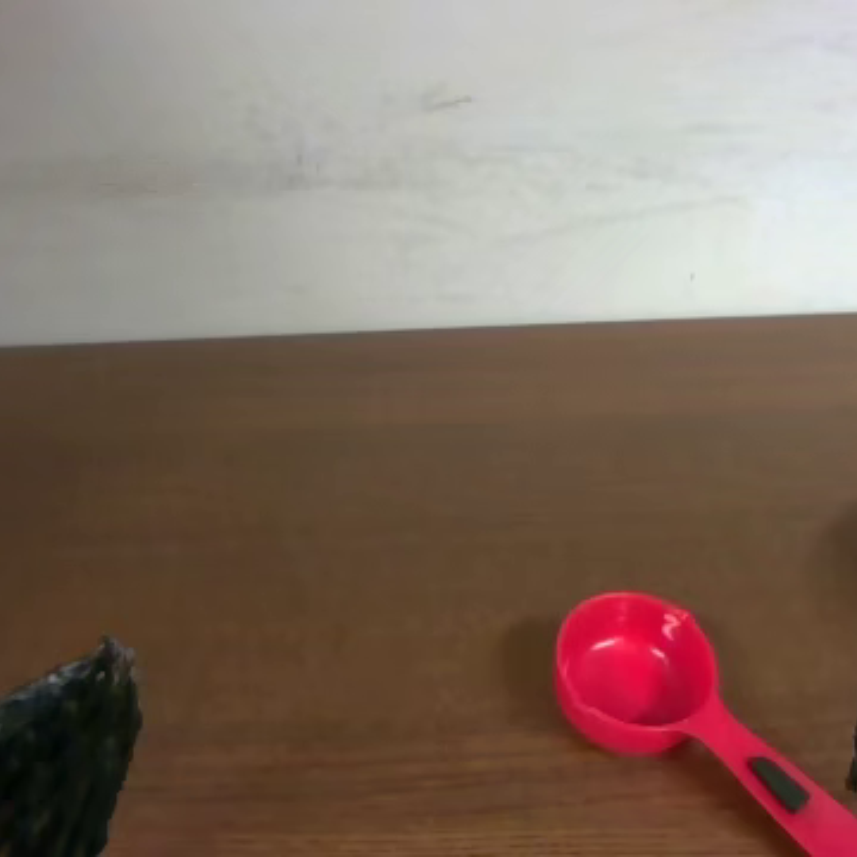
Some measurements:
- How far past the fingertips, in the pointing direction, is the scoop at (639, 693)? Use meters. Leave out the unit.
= 0.154
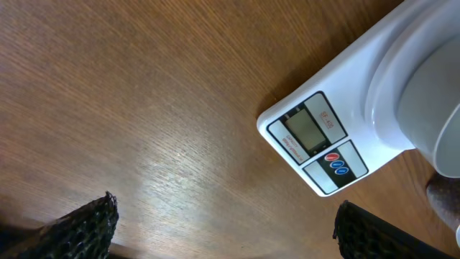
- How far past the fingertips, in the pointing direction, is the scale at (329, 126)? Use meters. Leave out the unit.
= 0.124
